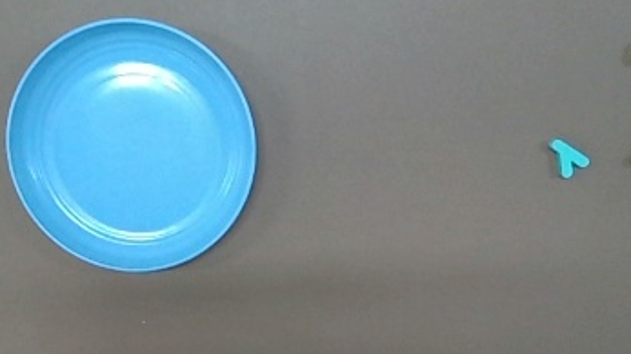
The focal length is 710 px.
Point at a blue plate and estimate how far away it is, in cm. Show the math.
Position in the image: (130, 124)
Opposite edges: (131, 19), (131, 271)
Size in the image = 271 - 19 = 252 px
Real size ~ 19.7 cm
Distance = focal length * real size / size in the image = 710 * 19.7 / 252 = 55.5 cm
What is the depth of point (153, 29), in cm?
53.7
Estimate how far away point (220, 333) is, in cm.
61.1
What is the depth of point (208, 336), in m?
0.613
